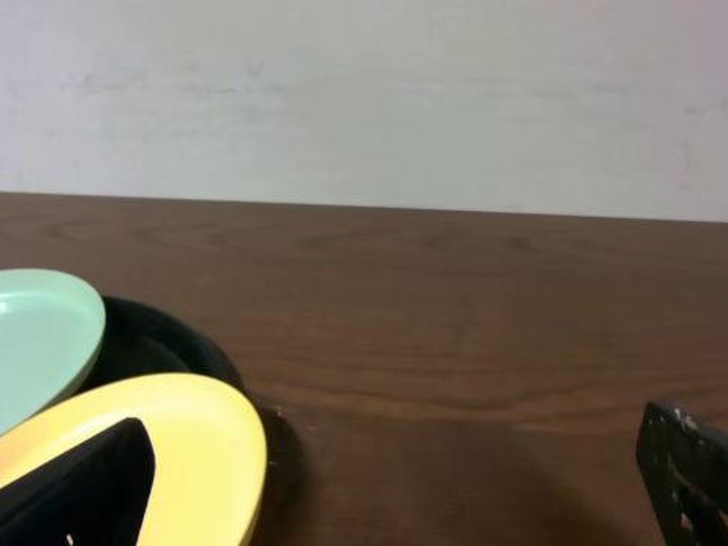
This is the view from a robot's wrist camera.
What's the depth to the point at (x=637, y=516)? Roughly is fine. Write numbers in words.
Twenty-five centimetres.

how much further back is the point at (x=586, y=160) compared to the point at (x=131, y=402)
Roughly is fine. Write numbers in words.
Twenty-five centimetres.

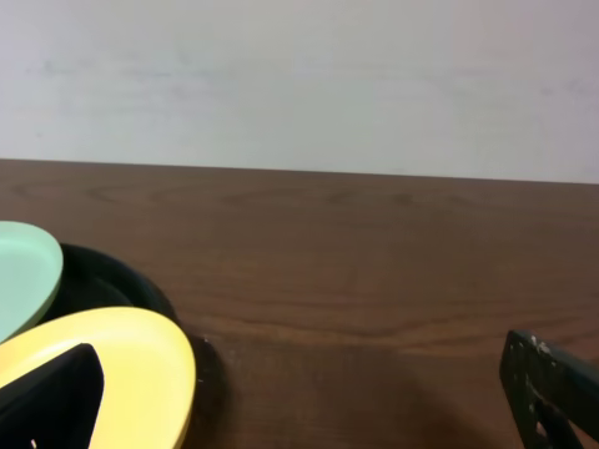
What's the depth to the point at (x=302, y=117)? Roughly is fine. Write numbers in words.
Fifty-seven centimetres.

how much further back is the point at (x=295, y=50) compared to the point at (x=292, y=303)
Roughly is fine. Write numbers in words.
Seventeen centimetres.

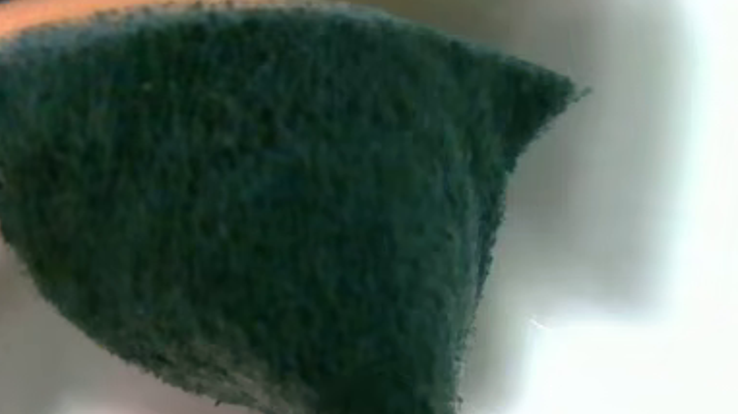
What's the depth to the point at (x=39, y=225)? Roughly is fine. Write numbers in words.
Seven centimetres.

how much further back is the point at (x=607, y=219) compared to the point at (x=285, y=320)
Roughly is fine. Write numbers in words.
Three centimetres.

